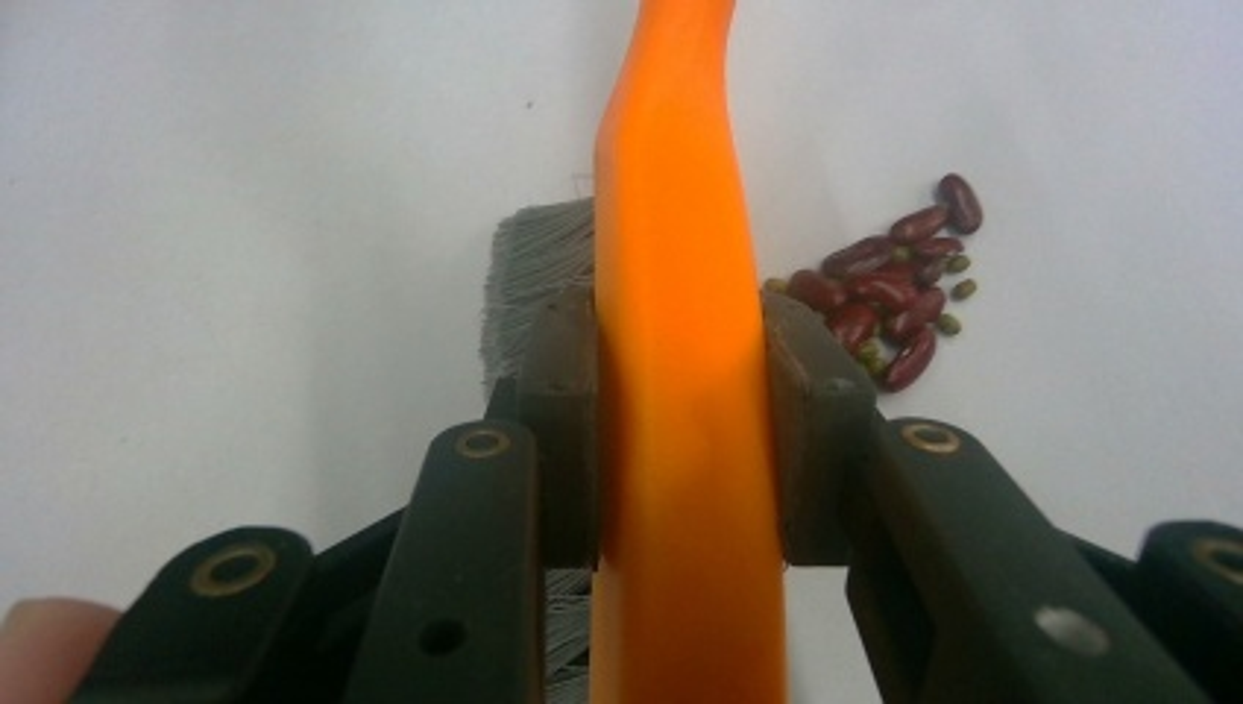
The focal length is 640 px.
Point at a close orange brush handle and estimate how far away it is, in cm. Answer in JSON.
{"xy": [687, 611], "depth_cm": 7.5}
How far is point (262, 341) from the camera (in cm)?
15.4
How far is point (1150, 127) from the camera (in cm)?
16.0
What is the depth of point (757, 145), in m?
0.164
